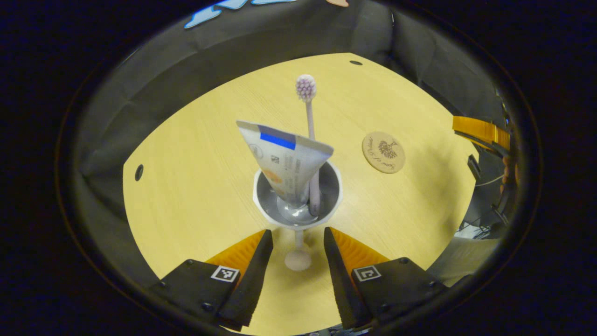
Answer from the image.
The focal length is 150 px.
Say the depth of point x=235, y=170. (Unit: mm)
274

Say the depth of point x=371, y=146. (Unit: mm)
290

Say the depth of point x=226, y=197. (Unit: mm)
251

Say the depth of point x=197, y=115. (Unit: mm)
371

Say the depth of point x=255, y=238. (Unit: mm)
128

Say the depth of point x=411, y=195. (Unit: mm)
230

